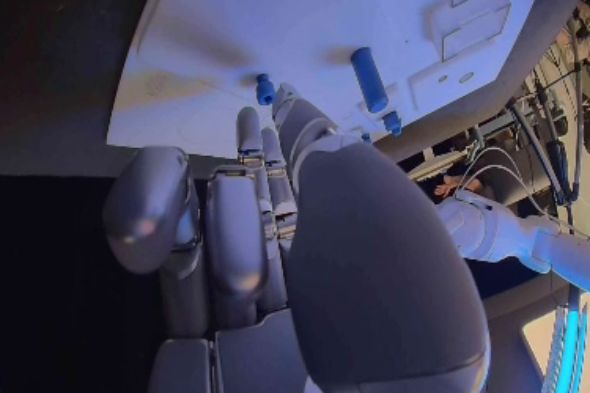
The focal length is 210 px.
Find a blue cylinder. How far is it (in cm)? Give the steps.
Pixel: (367, 71)
Opposite edges: (359, 50), (380, 110)
Apparent span = √((380 - 359)² + (110 - 50)²) = 64 px
True span ≈ 4.1 cm
Depth = focal length · true span / apparent span = 210 · 4.1 / 64 = 13.5 cm
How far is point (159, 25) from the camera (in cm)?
8.7
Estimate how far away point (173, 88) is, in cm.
13.2
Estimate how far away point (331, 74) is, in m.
0.19
